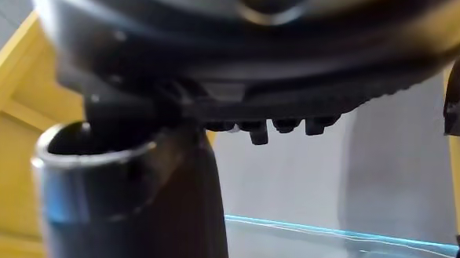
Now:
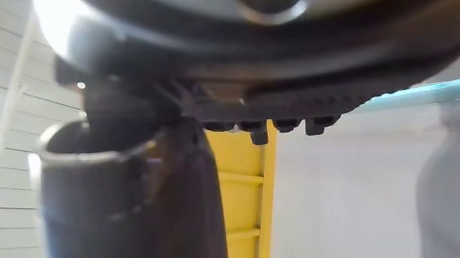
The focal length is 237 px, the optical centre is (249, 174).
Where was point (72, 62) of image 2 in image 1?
moved
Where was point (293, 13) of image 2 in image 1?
moved
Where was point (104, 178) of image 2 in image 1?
on the gripper
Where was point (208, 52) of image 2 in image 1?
moved
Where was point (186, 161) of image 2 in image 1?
on the gripper
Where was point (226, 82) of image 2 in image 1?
on the gripper
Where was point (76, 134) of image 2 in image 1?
on the gripper
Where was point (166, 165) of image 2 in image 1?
on the gripper
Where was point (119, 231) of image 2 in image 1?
on the gripper
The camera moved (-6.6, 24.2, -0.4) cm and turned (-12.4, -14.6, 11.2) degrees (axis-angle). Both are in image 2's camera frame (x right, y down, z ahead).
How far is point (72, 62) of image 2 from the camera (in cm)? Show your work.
Match in image 1: it moved, so can't triangulate
Estimated depth: about 6.0 cm
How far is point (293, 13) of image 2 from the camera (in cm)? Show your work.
Match in image 1: it moved, so can't triangulate
Estimated depth: about 5.5 cm
